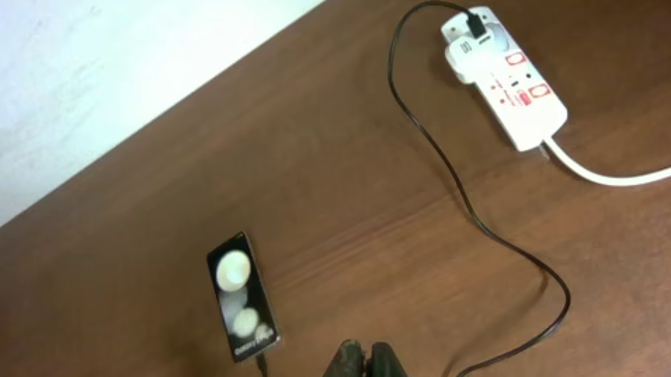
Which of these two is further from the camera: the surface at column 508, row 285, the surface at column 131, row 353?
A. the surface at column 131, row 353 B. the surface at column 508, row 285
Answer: A
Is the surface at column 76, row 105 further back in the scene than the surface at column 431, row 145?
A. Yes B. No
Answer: A
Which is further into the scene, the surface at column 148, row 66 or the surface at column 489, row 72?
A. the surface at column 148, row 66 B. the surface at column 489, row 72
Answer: A
